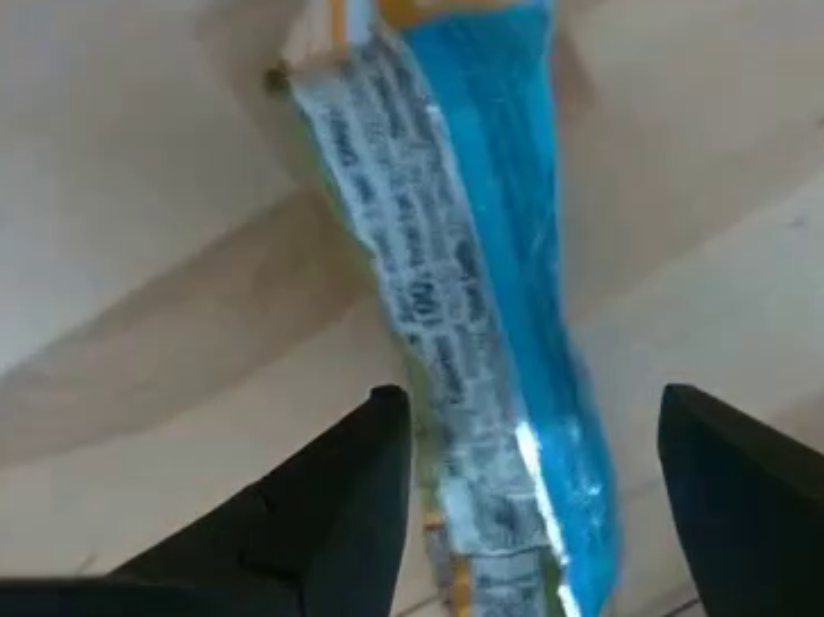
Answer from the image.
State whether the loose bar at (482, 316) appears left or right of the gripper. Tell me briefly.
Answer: Horizontally, the loose bar at (482, 316) is offset from the gripper to the left.
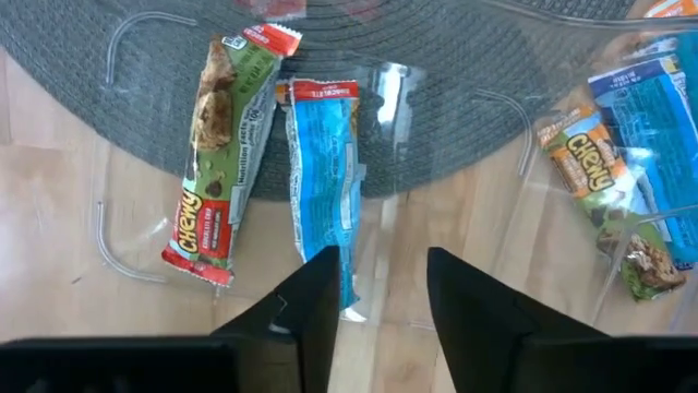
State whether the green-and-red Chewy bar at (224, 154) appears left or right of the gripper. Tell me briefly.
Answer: Horizontally, the green-and-red Chewy bar at (224, 154) is offset from the gripper to the left.
